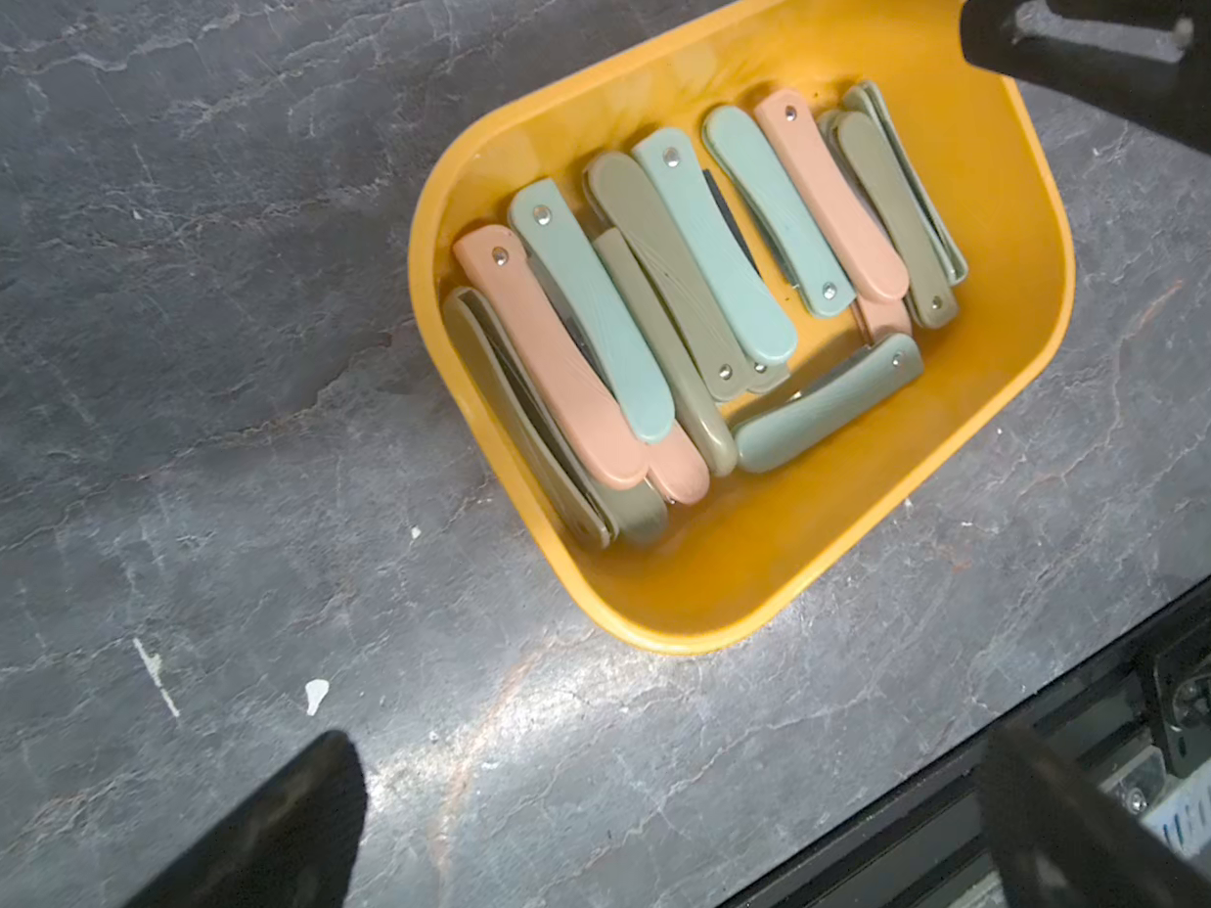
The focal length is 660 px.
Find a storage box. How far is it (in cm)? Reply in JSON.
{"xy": [861, 19], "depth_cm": 27.3}
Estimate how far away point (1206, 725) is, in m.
0.370
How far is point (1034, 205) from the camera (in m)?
0.273
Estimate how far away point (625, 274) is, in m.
0.239
